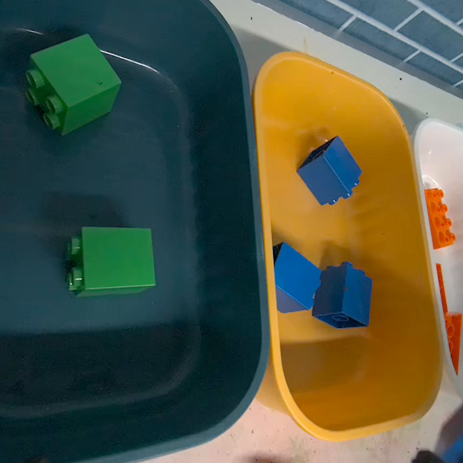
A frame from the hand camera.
- If the image is cropped to the columns between its right edge and the green brick at <74, 82>'s center, is the orange lego at <443, 235>'s center inside the crop?
- yes
- If the orange lego at <443, 235> tows the green brick at <74, 82> behind it, which way is the pair heading in the image, left or right?
- right
- After a pan to centre the yellow tub at <356, 380> that stops halfway, on which side of centre does the yellow tub at <356, 380> remain, right or left?
- right
- If the orange lego at <443, 235> were moved to exactly where the green brick at <74, 82> is, would it look smaller in the photo?
- no
- Suppose one were moved onto the camera's line of sight to the other, both keeping their distances. Which of the orange lego at <443, 235> or the green brick at <74, 82> would be blocked?
- the orange lego
- If pixel rows were numbered from the bottom of the photo upward, which of the orange lego at <443, 235> or the green brick at <74, 82> would sit on a lower-numbered row?
- the orange lego
